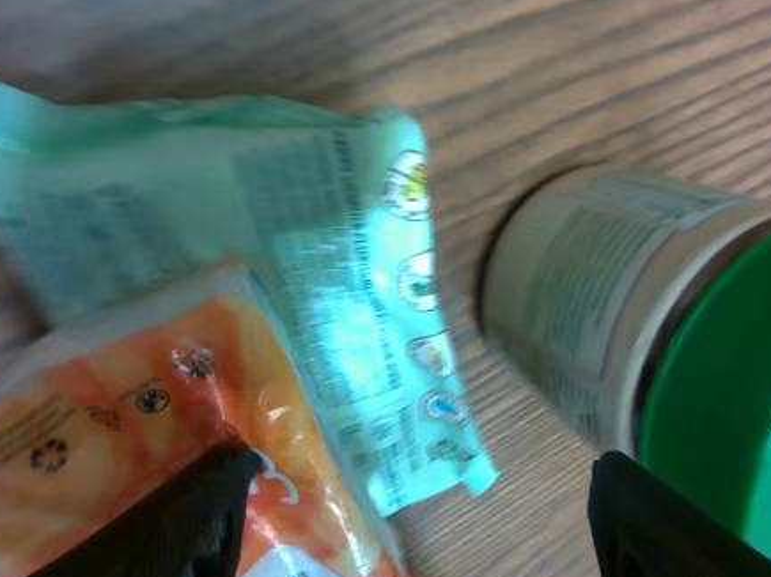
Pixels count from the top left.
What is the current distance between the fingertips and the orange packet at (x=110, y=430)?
5.1 centimetres
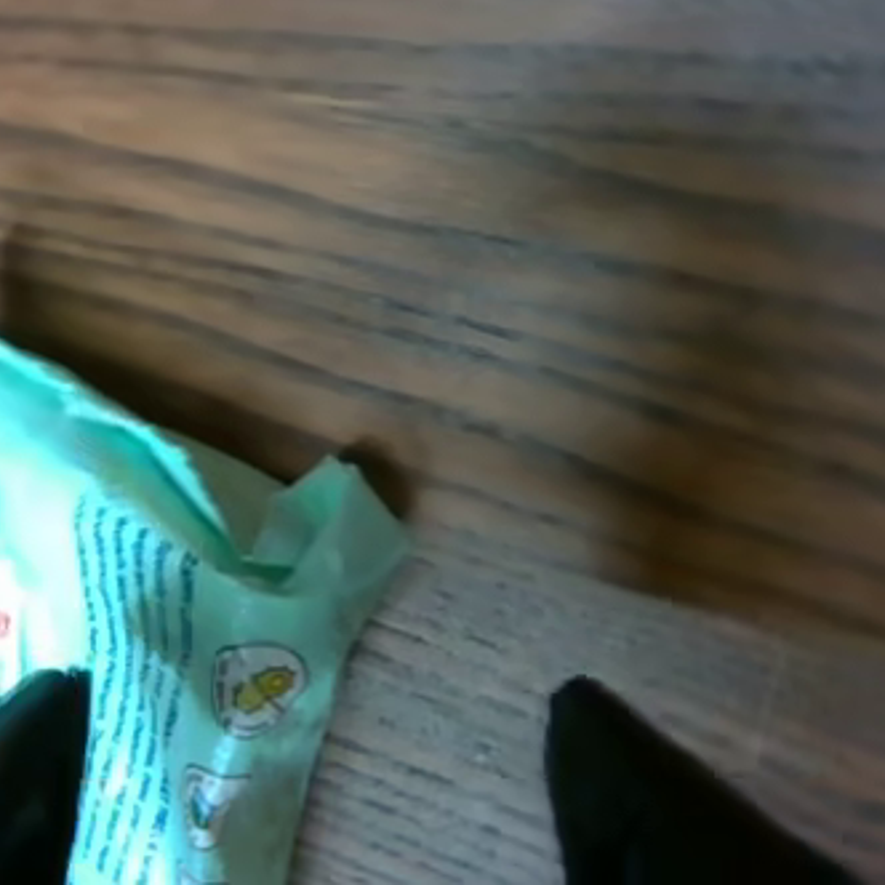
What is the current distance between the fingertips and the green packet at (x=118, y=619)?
2.6 centimetres
